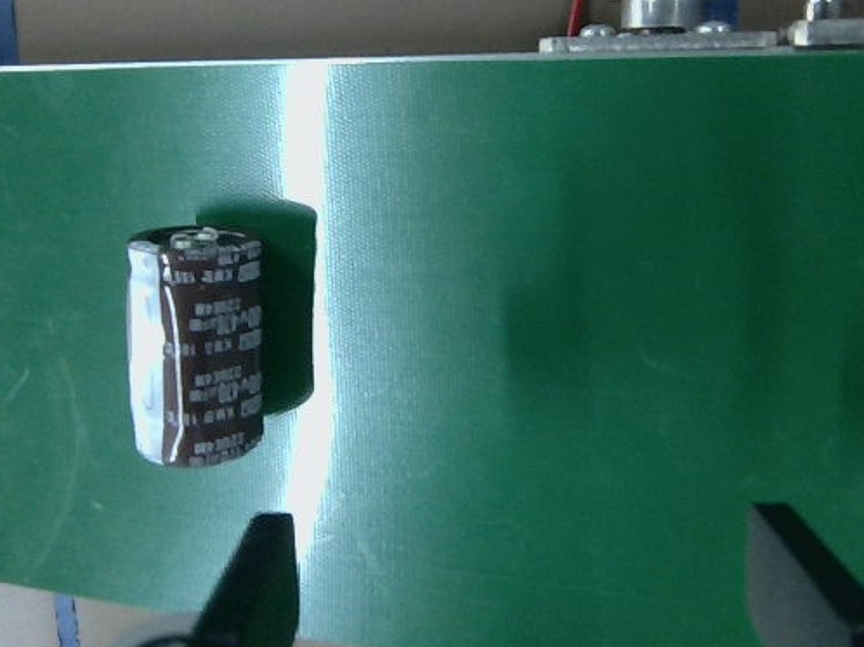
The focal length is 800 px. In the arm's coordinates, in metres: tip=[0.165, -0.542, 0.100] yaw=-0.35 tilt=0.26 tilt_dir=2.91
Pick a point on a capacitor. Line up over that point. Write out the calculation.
Capacitor: pixel (196, 333)
Spot straight below the gripper: (543, 464)
Gap right in the picture ≈ -0.078 m
Gap up in the picture ≈ 0.032 m
Picture right, in the arm's axes = (cos(yaw), sin(yaw)) = (cos(-0.35), sin(-0.35)) = (0.939, -0.343)
Picture up, in the arm's axes = (-sin(yaw), cos(yaw)) = (0.343, 0.939)
Move = gap right * picture right + gap up * picture up = -0.078 * (0.939, -0.343) + 0.032 * (0.343, 0.939) = (-0.062, 0.057) m
New position = tip + move = (0.165, -0.542) + (-0.062, 0.057) = (0.103, -0.485) m
Length of the move = sqrt((-0.062)^2 + 0.057^2) = 0.084 m
Already lined up (within 0.02 m)? 0.084 >= 0.02, so no
